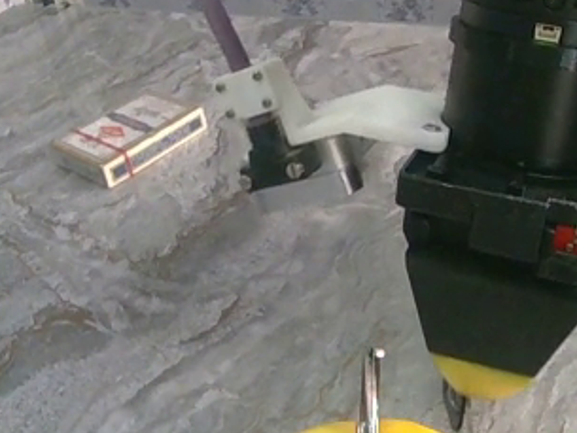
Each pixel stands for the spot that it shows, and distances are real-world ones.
The straight-line distance between the point at (x=553, y=33) and the point at (x=309, y=114) is 0.085 m.
The point at (x=52, y=386) is at a depth of 0.360 m.
From where the picture was taken, the point at (x=553, y=33) is about 0.189 m away.
The z-distance from the camera to the point at (x=209, y=218) is 0.450 m.
The camera sees the point at (x=125, y=74) at a depth of 0.628 m.
As for the point at (x=104, y=167) and the point at (x=309, y=114), the farther away is the point at (x=104, y=167).
